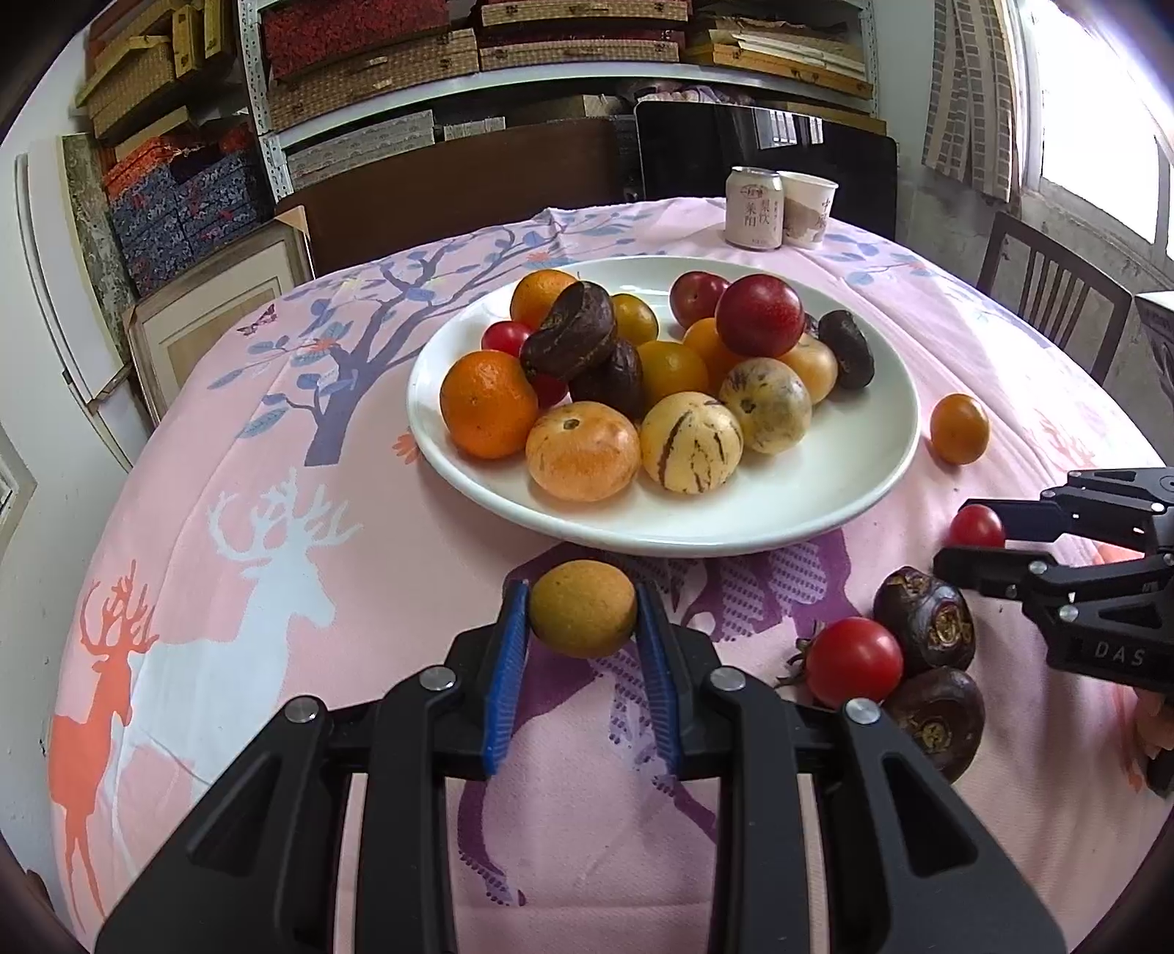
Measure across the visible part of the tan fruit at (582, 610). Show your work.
Real size: about 2.6 cm
Opposite edges: (580, 658), (585, 559)
Apparent size = sqrt((585 - 580)^2 + (658 - 559)^2) = 99 px
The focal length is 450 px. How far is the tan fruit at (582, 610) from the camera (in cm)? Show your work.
Distance from the camera = focal length * real size / apparent size = 450 * 2.6 / 99 = 11.8 cm
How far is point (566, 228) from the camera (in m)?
0.483
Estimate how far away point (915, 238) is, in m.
1.097
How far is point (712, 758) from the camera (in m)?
0.062
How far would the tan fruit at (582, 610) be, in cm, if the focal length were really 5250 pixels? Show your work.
Distance from the camera = focal length * real size / apparent size = 5250 * 2.6 / 99 = 137.9 cm
